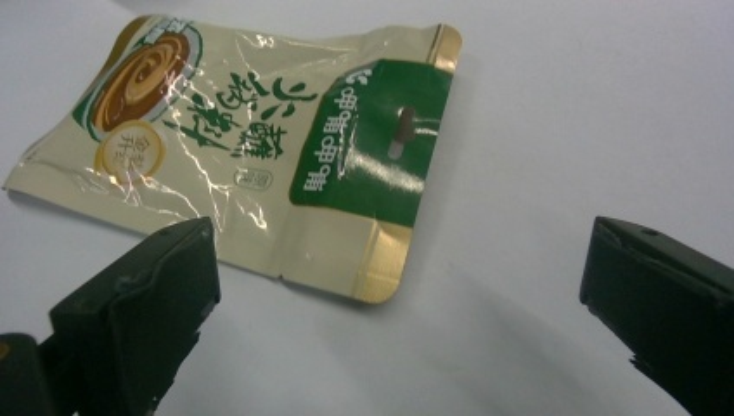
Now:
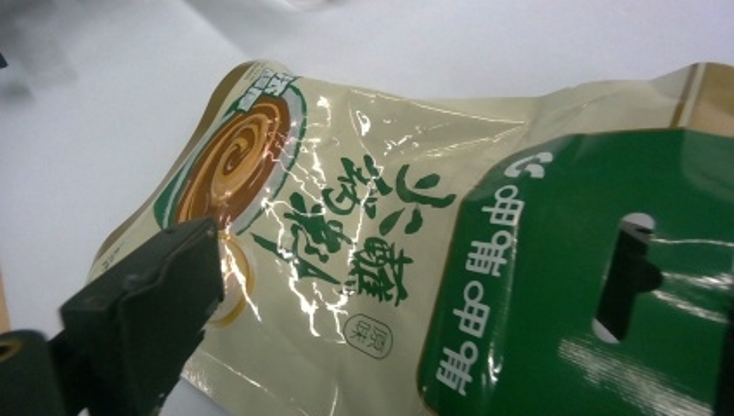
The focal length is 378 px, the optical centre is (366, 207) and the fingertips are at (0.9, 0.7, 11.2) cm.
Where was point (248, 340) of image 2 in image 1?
[161, 188]
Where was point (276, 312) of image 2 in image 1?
[182, 169]
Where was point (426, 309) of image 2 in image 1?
[296, 156]
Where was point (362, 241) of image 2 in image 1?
[247, 125]
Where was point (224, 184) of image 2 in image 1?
[137, 89]
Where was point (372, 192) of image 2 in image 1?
[253, 95]
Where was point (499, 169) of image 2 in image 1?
[342, 78]
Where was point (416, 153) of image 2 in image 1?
[287, 70]
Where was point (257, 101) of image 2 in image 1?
[160, 36]
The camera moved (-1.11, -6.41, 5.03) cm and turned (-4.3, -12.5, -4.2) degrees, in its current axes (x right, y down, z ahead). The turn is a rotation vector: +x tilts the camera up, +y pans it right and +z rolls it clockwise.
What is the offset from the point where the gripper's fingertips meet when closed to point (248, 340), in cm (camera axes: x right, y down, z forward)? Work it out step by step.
Match in image 1: (161, 188)
Lens distortion: small
Corrected for the turn = (161, 188) rotated by (4.3, 12.5, 4.2) degrees = (259, 151)
Disparity in y = 151 - 340 = -189 px
Pixels from centre = 151 - 207 = -56 px
Depth = (focal length × move down - pixels from centre × move ahead) / disparity = (378 × (-6.41) - (-56) × 5.03) / (-189) = (-2422.98 - (-281.68)) / (-189) = -2141.3 / (-189) = 11.3 cm
Right of the camera = (x - centre x) × depth / focal length = (248 - 366) × 11.3 / 378 = -3.5 cm
Down from the camera = (y - centre y) × depth / focal length = (340 - 207) × 11.3 / 378 = 4.0 cm
From the fingertips = (right, down, depth) - fingertips = (-3.5, 4.0, 11.3) - (0.9, 0.7, 11.2) = (-4.4, 3.3, 0.1) cm
Between the fingers? no
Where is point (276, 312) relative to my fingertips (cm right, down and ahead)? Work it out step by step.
Match in image 1: (182, 169)
Lens distortion: small
Corrected for the turn = (182, 169) rotated by (4.3, 12.5, 4.2) degrees = (278, 134)
Disparity in y = 134 - 312 = -178 px
Pixels from centre = 134 - 207 = -73 px
Depth = (focal length × move down - pixels from centre × move ahead) / disparity = (378 × (-6.41) - (-73) × 5.03) / (-178) = (-2422.98 - (-367.19)) / (-178) = -2055.79 / (-178) = 11.5 cm
Right of the camera = (x - centre x) × depth / focal length = (276 - 366) × 11.5 / 378 = -2.7 cm
Down from the camera = (y - centre y) × depth / focal length = (312 - 207) × 11.5 / 378 = 3.2 cm
From the fingertips = (right, down, depth) - fingertips = (-2.7, 3.2, 11.5) - (0.9, 0.7, 11.2) = (-3.6, 2.5, 0.3) cm
Between the fingers? no
